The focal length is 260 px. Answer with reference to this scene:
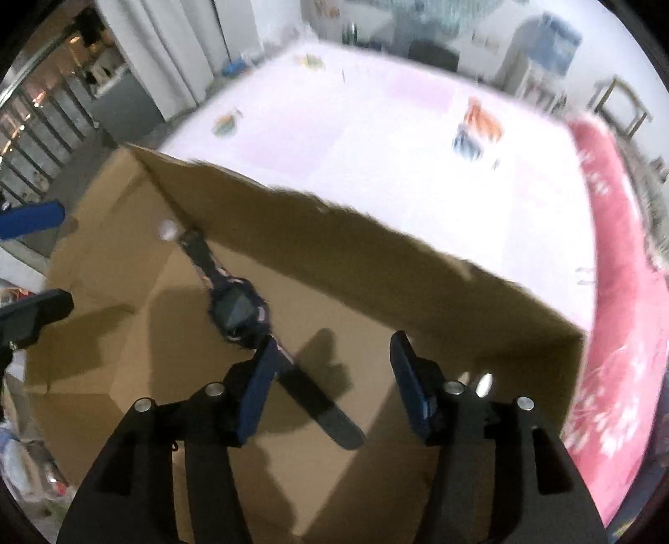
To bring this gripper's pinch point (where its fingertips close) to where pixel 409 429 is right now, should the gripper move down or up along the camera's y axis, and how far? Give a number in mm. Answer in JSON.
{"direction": "down", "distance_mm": 71}

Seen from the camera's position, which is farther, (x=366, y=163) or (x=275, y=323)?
(x=366, y=163)

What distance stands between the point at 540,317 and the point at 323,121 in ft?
0.910

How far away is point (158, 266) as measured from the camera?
20.1 cm

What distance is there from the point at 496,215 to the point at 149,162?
29.4 cm

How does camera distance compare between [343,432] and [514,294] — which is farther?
[343,432]

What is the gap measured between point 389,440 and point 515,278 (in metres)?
0.167

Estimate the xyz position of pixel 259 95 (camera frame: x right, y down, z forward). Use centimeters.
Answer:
(-9.7, -24.4, 27.5)

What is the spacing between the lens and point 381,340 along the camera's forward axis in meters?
0.174

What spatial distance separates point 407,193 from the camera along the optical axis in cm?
21.9

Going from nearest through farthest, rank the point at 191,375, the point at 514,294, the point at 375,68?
the point at 514,294, the point at 191,375, the point at 375,68

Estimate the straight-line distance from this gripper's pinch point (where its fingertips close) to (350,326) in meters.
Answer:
0.050

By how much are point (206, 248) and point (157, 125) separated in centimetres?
138.3

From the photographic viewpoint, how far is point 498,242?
19.7 cm

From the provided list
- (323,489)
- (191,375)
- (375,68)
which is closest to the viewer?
(323,489)

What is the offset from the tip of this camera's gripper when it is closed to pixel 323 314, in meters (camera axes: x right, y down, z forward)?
(-0.007, -0.010, 0.052)

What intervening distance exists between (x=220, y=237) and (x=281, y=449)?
0.172 m

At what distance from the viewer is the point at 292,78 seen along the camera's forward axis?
28.9cm

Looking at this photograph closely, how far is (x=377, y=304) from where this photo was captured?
0.166m

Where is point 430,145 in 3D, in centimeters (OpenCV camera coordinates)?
(10.8, -14.3, 24.1)

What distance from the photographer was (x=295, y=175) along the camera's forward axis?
228 millimetres

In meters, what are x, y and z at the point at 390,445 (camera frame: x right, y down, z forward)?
(0.042, 0.119, 0.150)

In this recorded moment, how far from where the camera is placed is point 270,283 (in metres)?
0.190

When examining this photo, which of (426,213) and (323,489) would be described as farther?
(426,213)

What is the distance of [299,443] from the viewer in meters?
0.153

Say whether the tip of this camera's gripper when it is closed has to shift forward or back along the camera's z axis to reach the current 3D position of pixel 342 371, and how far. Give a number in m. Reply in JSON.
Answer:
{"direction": "forward", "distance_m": 0.039}

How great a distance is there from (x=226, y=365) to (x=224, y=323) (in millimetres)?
34
